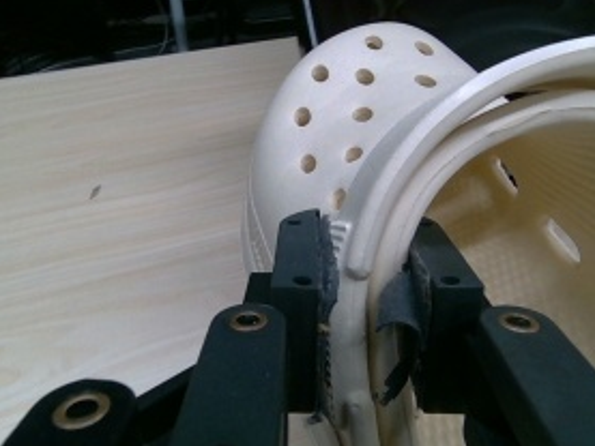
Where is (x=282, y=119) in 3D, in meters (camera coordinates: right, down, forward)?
(-0.005, -0.036, 0.163)

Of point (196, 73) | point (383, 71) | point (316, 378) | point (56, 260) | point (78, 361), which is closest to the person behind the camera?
point (316, 378)

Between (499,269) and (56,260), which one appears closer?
(499,269)

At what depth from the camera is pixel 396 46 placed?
17.6 cm

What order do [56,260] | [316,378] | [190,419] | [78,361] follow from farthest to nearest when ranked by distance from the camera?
[56,260] → [78,361] → [316,378] → [190,419]

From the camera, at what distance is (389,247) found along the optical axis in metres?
0.089

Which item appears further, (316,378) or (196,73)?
(196,73)

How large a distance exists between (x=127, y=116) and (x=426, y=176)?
0.419 metres

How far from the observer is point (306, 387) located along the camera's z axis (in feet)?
0.264

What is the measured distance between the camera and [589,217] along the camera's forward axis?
15.3 centimetres

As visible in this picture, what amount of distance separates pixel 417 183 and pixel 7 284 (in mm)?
312

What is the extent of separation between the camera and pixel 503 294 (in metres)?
0.183

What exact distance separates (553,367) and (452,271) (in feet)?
0.083

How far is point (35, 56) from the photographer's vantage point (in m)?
1.768

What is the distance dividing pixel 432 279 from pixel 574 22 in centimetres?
33.6

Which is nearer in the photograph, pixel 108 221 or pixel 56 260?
pixel 56 260

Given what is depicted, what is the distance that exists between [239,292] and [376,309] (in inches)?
8.98

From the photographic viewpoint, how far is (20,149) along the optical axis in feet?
1.362

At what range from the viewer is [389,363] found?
85mm

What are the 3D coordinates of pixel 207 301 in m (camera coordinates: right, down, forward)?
(-0.058, 0.050, 0.302)

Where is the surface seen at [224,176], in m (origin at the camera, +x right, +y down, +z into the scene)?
(-0.060, -0.038, 0.390)

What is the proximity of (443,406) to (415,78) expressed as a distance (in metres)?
0.121

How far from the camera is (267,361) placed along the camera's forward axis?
0.205 feet
